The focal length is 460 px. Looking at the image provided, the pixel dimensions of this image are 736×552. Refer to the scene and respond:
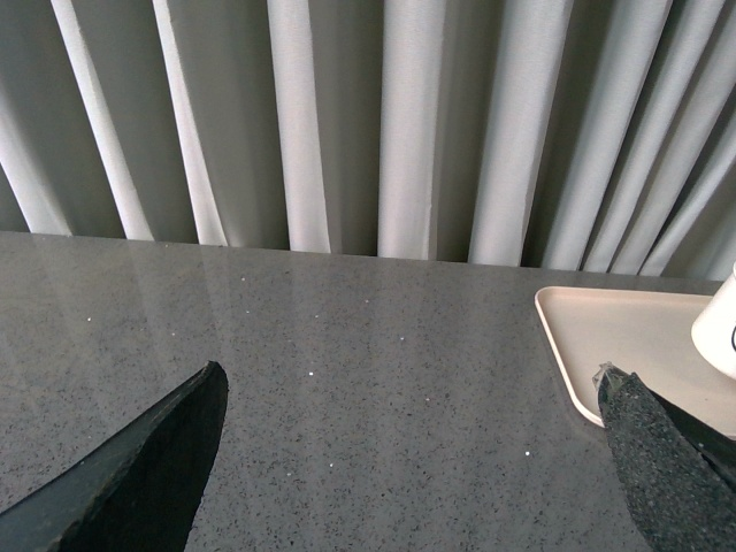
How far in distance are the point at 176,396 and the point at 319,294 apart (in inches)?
19.44

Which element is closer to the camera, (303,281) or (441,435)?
(441,435)

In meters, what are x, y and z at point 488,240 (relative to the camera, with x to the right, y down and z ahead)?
(0.169, -0.059, 0.644)

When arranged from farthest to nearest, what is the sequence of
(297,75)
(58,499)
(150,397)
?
(297,75), (150,397), (58,499)

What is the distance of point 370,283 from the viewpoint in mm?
605

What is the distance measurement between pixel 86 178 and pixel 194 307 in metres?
0.328

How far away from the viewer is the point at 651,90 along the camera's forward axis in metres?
0.500

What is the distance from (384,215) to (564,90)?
10.61 inches

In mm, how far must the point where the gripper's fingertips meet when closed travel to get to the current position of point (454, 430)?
322

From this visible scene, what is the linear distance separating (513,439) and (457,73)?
40.9 centimetres

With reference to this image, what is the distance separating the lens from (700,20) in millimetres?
444

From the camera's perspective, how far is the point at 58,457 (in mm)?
368

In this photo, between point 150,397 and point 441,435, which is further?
point 150,397

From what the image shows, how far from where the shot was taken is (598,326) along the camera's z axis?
532 millimetres

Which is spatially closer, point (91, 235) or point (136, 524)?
point (136, 524)

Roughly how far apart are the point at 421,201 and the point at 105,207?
1.654 feet

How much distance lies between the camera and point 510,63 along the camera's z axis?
1.681 ft

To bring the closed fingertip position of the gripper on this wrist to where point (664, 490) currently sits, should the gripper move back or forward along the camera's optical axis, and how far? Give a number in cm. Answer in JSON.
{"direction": "back", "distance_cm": 2.4}

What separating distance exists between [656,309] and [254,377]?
48.2 cm

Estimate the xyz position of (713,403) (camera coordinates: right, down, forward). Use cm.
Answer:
(32.4, 11.2, 42.5)

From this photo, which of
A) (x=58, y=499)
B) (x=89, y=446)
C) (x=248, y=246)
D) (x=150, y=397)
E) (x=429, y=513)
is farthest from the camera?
(x=248, y=246)

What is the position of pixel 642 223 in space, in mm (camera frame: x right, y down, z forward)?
(355, -77, 589)

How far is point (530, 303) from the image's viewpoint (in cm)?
57.3

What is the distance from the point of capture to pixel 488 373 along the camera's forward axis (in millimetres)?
461

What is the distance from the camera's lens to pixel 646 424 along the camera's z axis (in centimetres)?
8.1

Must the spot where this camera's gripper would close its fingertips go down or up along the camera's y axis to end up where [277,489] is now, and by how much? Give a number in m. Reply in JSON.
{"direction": "down", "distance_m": 0.135}

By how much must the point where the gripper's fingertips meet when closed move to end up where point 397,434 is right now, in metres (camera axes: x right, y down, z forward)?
(0.017, 0.108, 0.291)
